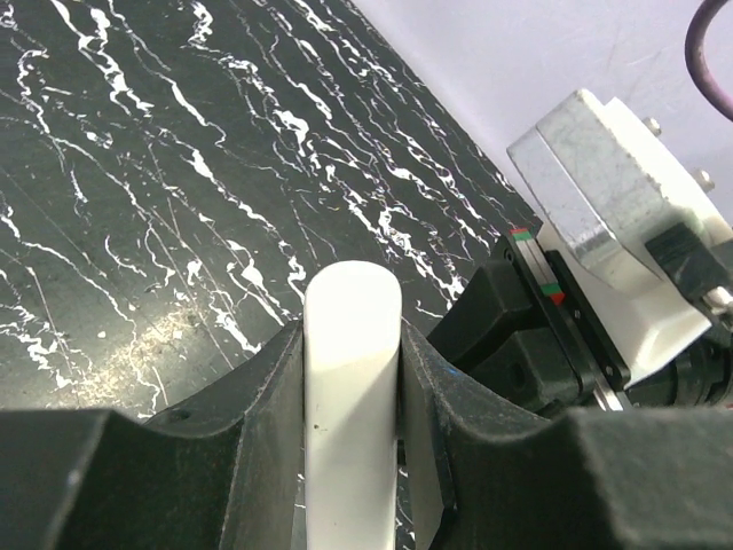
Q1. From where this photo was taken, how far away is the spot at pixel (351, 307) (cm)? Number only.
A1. 12.2

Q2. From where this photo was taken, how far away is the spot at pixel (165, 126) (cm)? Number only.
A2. 38.9

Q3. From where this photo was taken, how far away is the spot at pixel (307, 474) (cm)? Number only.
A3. 14.0

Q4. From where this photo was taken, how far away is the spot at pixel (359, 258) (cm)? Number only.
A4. 44.9

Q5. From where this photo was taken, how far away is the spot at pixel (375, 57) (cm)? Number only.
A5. 60.5

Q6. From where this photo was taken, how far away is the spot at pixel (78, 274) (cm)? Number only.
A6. 30.7

